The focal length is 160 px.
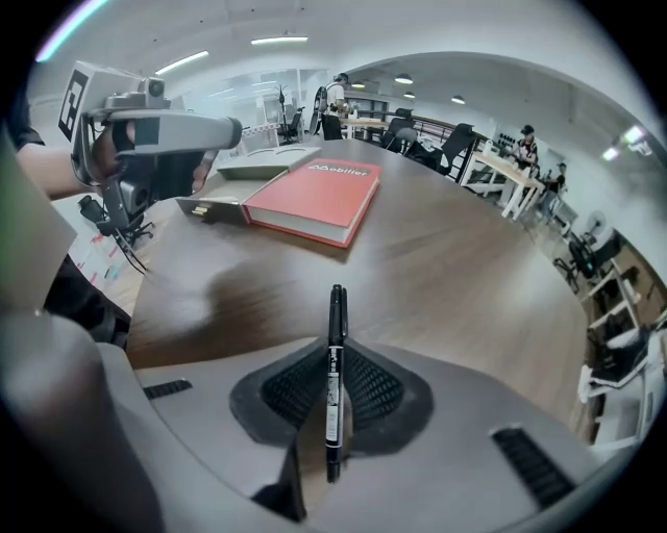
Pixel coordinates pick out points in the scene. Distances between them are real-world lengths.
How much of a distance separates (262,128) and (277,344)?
4.751 meters

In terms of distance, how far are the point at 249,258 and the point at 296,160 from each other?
251mm

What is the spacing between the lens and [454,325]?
135 mm

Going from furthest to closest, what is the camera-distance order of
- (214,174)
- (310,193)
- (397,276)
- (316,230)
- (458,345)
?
(214,174) → (310,193) → (316,230) → (397,276) → (458,345)

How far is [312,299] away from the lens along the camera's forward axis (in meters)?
0.154

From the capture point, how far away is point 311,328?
13.6cm

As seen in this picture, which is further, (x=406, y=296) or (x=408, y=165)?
(x=408, y=165)

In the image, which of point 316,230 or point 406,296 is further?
point 316,230

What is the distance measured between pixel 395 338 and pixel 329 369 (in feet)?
0.216

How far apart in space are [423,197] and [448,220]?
85 mm

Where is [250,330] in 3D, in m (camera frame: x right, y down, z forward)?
(-0.081, 0.062, 0.131)

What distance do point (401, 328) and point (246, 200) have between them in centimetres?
26.9

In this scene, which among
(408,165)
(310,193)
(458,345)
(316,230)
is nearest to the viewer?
(458,345)

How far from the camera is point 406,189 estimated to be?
32.3cm

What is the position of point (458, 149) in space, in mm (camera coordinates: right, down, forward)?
(1506, -1434, 1402)

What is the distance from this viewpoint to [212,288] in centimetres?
15.7

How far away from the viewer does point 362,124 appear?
2.110 m

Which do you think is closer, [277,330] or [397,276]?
[277,330]

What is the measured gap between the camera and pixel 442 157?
5.030ft

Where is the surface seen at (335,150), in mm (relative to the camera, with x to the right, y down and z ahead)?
(-8, -454, 547)

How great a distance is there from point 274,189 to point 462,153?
2.546m

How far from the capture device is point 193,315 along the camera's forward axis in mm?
133

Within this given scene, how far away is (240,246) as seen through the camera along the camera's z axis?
0.201 m
